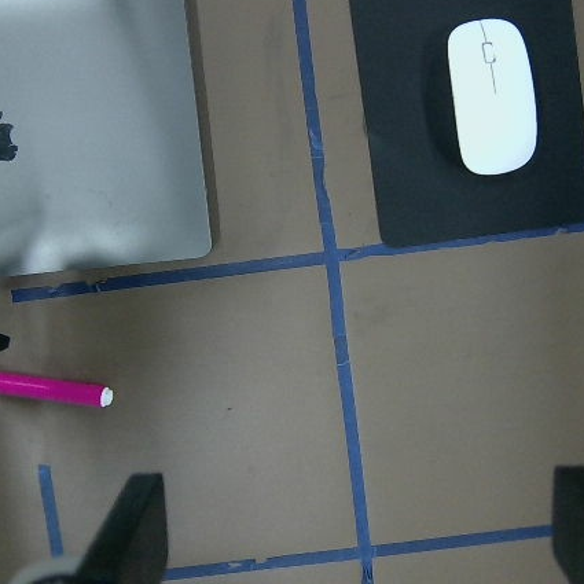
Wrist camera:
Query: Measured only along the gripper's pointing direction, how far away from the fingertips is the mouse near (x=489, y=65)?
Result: That'd be 31.9 centimeters.
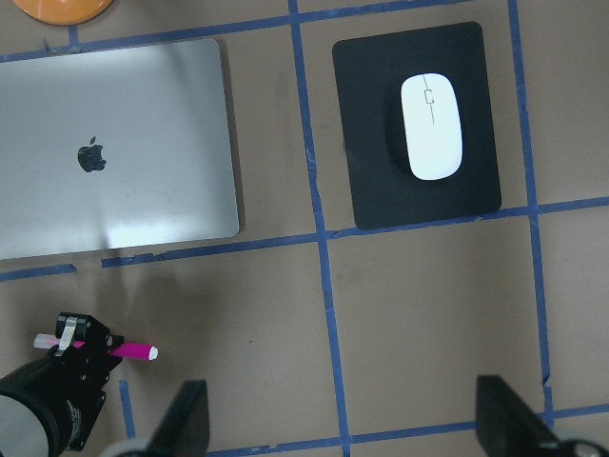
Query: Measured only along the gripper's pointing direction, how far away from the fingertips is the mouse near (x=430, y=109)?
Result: That'd be 32.3 centimeters.
